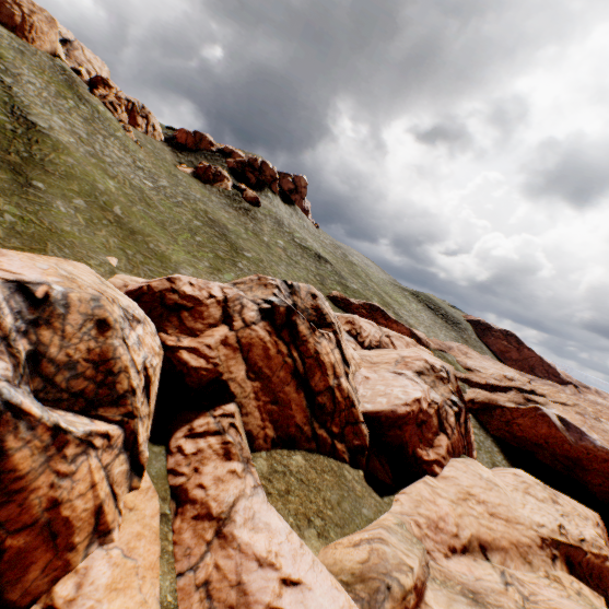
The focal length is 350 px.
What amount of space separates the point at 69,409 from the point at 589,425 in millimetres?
54380

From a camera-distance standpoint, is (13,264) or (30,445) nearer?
(30,445)

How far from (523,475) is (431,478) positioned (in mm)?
11232

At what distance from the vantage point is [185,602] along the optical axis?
11.2 meters

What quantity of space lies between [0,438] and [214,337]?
35.8 feet

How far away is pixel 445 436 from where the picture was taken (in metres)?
26.0

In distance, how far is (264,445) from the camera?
61.0 feet

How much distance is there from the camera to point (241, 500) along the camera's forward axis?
14.1 m

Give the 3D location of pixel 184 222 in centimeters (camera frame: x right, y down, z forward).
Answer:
(-1377, -942, 4059)

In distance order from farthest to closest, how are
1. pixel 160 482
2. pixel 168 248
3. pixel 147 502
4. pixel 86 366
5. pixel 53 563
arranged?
pixel 168 248
pixel 160 482
pixel 147 502
pixel 86 366
pixel 53 563

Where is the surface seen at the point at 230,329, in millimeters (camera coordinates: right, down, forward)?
(-4142, 1399, 19637)

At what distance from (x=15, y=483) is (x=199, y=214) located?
4068 cm

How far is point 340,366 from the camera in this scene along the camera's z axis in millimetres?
24472

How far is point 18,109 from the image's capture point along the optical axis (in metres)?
32.8

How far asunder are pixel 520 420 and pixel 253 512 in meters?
35.0

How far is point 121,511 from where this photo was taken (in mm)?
12070

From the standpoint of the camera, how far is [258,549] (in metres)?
12.8

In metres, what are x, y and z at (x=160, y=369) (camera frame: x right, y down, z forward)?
(-6.92, 3.09, 16.92)

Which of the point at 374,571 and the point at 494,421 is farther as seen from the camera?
the point at 494,421

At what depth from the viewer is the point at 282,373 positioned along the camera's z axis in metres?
20.5

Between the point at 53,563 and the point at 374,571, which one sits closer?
the point at 53,563

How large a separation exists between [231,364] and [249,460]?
4.96 m

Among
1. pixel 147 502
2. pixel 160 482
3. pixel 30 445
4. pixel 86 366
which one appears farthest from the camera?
pixel 160 482
